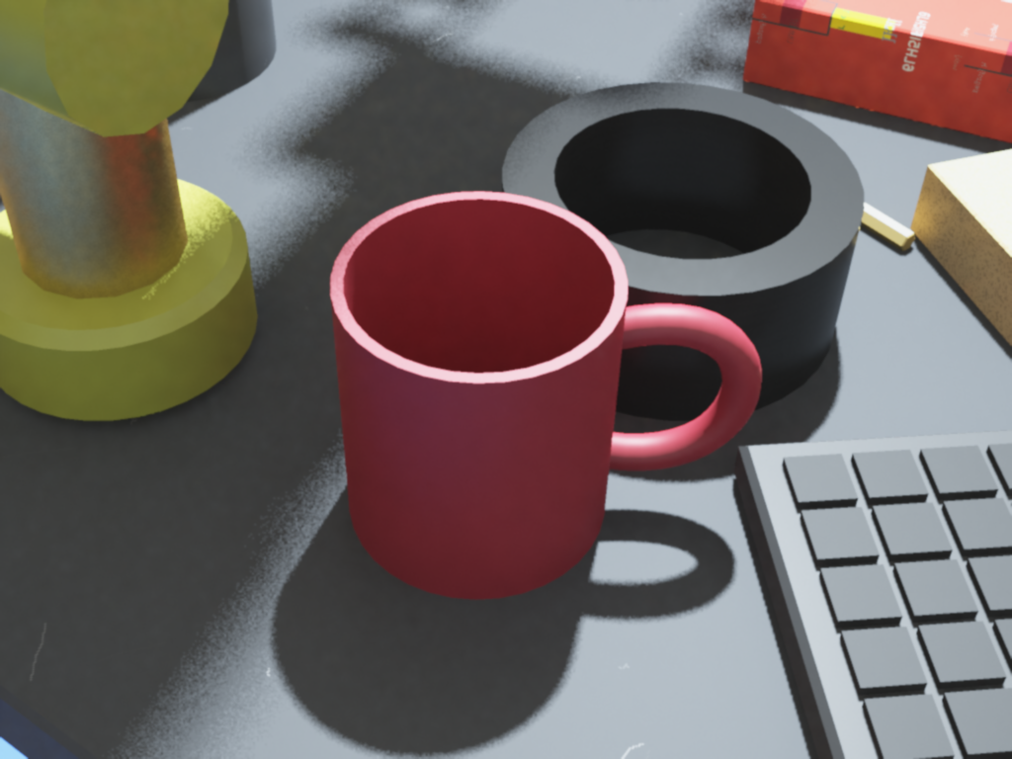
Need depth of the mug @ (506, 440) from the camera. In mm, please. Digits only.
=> 318
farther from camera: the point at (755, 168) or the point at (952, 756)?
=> point at (755, 168)
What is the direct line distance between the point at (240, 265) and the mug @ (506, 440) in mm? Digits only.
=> 125
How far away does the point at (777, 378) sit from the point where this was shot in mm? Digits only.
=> 405
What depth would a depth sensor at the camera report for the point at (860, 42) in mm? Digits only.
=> 511
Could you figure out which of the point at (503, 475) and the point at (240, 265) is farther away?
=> point at (240, 265)
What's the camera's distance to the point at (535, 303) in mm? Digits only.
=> 373
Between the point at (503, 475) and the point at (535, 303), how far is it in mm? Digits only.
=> 64
